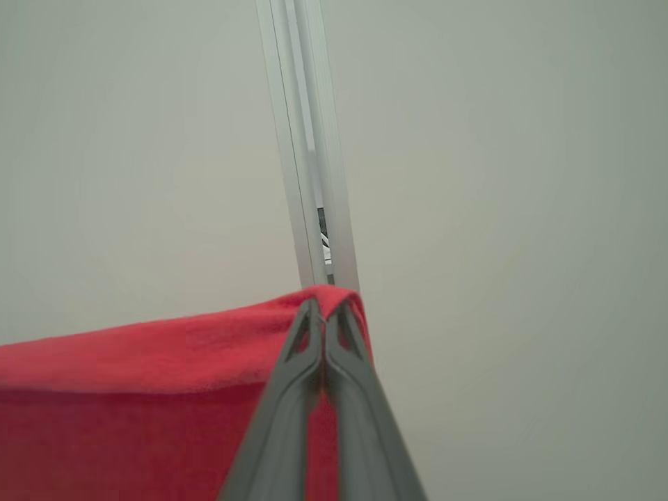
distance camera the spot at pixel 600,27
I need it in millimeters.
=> 373 mm
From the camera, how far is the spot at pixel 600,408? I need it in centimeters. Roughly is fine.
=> 41 cm
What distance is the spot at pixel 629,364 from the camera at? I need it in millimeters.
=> 398 mm
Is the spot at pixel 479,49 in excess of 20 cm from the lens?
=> yes
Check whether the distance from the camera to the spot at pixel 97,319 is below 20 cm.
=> no
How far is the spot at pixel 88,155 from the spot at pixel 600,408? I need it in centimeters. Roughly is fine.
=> 76 cm
